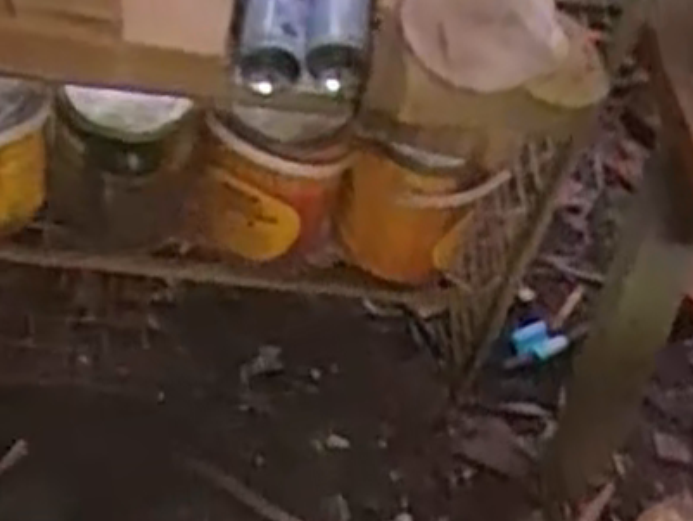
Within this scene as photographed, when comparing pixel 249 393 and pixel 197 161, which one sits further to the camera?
pixel 249 393

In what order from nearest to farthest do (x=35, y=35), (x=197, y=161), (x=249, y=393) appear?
(x=35, y=35) → (x=197, y=161) → (x=249, y=393)

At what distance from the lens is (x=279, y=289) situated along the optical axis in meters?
1.812

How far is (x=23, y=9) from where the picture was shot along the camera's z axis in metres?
1.301

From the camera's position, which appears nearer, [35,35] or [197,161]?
[35,35]

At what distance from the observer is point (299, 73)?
4.560 feet

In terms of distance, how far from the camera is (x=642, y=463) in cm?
210.2

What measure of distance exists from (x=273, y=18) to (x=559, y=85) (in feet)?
1.035

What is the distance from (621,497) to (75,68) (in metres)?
1.044

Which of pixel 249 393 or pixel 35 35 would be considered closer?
pixel 35 35

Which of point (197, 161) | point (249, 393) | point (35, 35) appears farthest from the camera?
point (249, 393)

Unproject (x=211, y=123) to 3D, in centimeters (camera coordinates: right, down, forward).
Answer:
(-15.2, -15.4, 146.9)

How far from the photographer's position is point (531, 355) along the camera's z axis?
2.074 meters

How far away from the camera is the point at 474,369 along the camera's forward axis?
2011 mm

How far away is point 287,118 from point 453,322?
24.24 inches

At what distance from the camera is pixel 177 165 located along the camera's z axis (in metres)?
1.533

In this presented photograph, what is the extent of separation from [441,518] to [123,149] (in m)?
0.718

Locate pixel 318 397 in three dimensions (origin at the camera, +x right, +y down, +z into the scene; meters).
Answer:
(-0.041, 0.203, 1.936)

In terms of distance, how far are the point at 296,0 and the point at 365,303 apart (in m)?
0.617

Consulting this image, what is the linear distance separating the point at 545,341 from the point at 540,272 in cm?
18.2

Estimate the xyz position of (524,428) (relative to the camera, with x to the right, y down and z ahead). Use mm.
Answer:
(283, 267, 2069)

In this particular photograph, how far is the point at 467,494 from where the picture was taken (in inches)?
72.69

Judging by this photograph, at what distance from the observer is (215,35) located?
5.107ft
